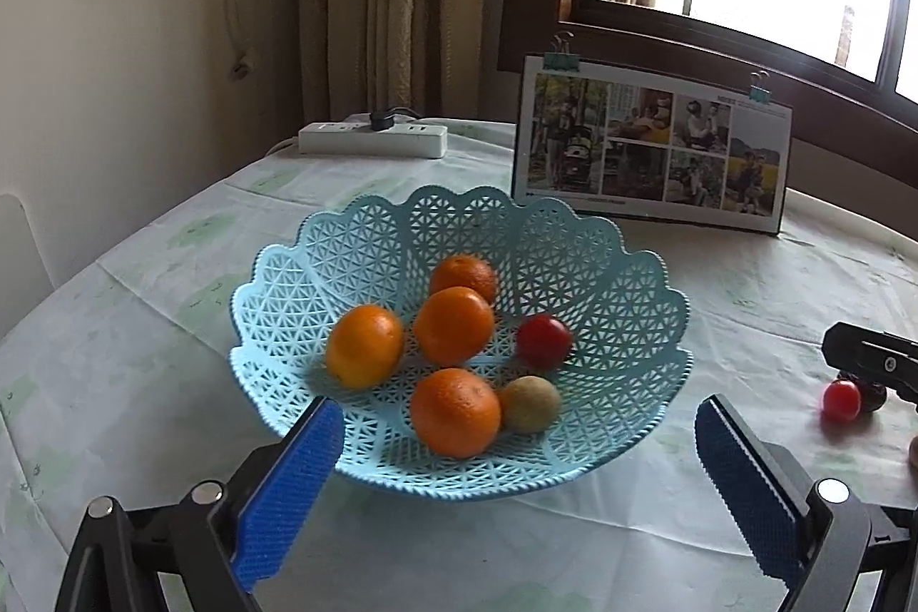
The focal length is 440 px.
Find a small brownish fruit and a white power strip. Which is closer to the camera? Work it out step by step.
Small brownish fruit: at (530, 402), depth ~ 18.5 cm
White power strip: at (371, 139), depth ~ 47.6 cm
Comparison: 18.5 < 47.6
Answer: small brownish fruit
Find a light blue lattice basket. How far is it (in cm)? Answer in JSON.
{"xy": [592, 267], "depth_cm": 26.2}
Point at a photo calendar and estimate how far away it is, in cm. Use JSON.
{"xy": [653, 145], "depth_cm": 38.6}
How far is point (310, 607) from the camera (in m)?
0.115
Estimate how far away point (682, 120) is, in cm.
38.0
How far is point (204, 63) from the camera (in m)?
0.543
